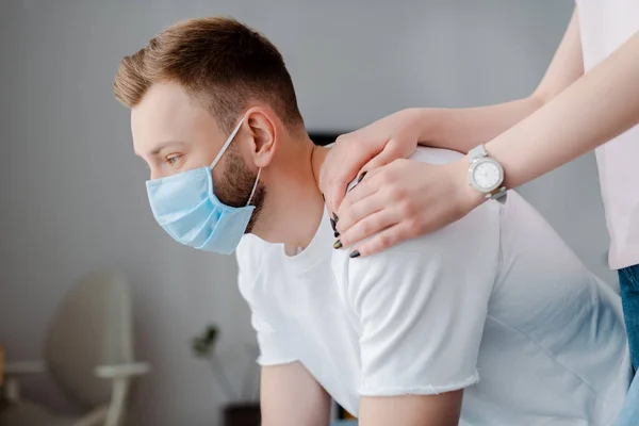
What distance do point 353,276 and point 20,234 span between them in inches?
136

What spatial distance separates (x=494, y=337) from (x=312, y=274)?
1.00ft

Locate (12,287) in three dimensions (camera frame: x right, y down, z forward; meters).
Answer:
(-1.64, 0.39, 4.07)

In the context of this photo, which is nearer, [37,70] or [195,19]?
[195,19]

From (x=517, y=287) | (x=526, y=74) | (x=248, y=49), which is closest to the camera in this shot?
(x=517, y=287)

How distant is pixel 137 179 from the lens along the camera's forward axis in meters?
4.23

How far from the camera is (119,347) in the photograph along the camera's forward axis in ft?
11.6

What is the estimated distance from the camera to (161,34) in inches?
51.5

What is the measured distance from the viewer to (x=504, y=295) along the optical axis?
110 centimetres

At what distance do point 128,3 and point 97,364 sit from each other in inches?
78.2

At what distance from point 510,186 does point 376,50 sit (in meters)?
3.86

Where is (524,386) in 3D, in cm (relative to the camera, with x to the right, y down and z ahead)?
(31, 26, 114)

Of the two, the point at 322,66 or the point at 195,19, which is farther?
the point at 322,66

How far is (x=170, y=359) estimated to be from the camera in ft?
13.9

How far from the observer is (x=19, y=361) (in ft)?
13.2

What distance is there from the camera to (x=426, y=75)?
15.5 ft

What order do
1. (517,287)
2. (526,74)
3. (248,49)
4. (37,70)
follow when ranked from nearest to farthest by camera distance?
1. (517,287)
2. (248,49)
3. (37,70)
4. (526,74)

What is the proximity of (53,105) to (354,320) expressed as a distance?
3438 millimetres

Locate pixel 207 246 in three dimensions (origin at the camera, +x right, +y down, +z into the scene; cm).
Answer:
(-19, 6, 132)

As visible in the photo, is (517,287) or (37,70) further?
(37,70)

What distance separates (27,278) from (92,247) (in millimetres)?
372

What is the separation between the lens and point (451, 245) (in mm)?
1013

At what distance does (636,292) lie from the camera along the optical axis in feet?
3.25
